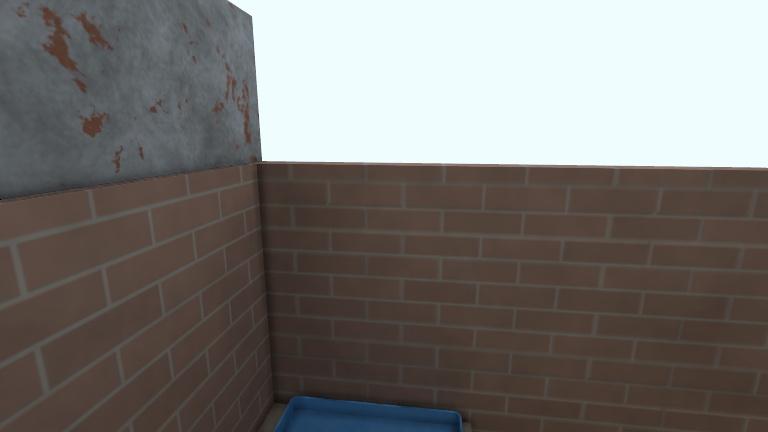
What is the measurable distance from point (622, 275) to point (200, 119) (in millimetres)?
1207

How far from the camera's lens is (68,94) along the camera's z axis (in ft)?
1.831

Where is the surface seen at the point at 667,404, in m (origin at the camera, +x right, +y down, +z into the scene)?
(0.861, 0.573, 1.098)

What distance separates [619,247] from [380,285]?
2.286 feet

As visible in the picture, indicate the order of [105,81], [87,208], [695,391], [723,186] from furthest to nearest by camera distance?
[695,391] → [723,186] → [105,81] → [87,208]

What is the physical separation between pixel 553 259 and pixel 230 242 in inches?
35.81

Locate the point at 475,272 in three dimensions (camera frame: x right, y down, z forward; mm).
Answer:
(275, 170, 1087)

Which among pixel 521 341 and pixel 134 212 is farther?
pixel 521 341

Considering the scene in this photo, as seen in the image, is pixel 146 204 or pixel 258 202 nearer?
pixel 146 204

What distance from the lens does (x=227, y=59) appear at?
3.225 ft

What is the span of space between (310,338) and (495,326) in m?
0.602

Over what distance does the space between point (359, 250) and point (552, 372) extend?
27.97 inches

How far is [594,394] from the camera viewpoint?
3.681 feet

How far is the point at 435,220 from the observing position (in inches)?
42.10

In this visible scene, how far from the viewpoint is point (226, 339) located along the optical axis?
3.172 feet

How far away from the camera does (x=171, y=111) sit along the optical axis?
779mm

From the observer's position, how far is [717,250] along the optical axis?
98.5 centimetres

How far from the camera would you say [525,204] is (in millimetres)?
1026

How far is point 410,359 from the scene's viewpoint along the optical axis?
117.9 centimetres

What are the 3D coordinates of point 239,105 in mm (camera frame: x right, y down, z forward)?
(-420, -321, 1051)

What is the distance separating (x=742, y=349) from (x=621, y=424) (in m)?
0.403

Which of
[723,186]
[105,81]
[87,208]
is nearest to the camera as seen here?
[87,208]

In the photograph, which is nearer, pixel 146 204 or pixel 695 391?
pixel 146 204
